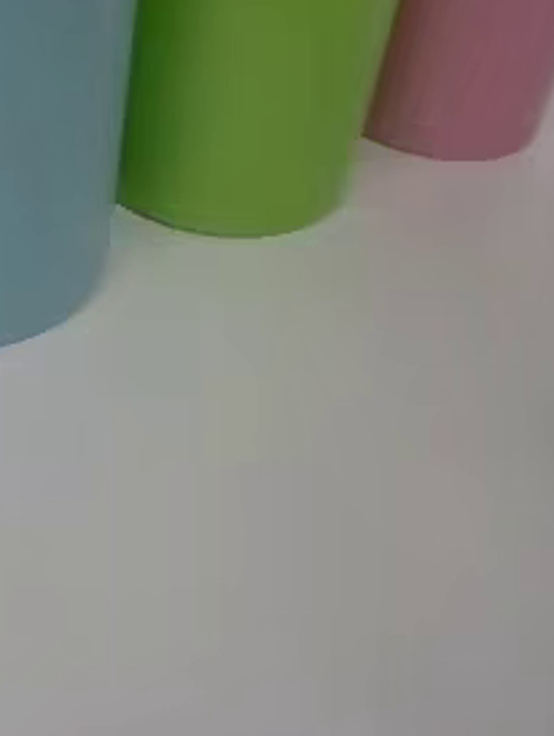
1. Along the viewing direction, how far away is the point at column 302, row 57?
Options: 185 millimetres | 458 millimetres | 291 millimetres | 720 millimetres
458 millimetres
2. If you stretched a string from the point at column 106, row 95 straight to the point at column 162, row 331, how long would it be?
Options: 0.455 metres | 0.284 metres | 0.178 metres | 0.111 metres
0.111 metres
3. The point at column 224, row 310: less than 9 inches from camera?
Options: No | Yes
No
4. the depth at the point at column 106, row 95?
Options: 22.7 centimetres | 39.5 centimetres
39.5 centimetres
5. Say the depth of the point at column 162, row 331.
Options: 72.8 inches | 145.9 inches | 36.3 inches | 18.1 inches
18.1 inches
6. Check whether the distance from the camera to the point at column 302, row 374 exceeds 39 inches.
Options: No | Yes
No
